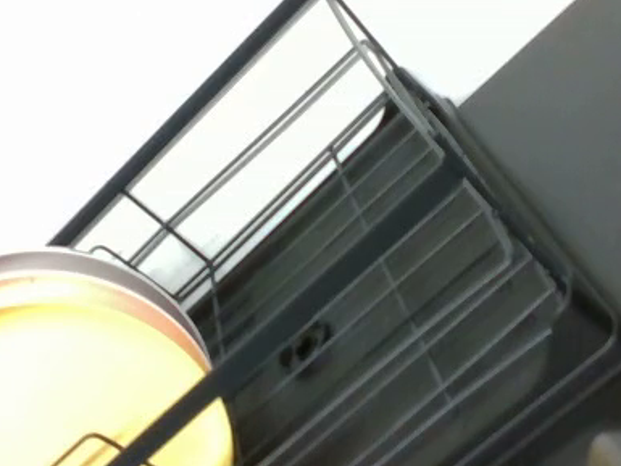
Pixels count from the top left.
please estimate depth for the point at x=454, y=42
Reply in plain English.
0.708 metres from the camera.
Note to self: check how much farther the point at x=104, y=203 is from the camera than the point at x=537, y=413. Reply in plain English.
Estimated 0.265 metres.
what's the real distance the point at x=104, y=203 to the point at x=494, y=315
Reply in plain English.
Estimated: 0.324 metres.
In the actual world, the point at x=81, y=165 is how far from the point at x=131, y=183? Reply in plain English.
About 0.044 metres apart.
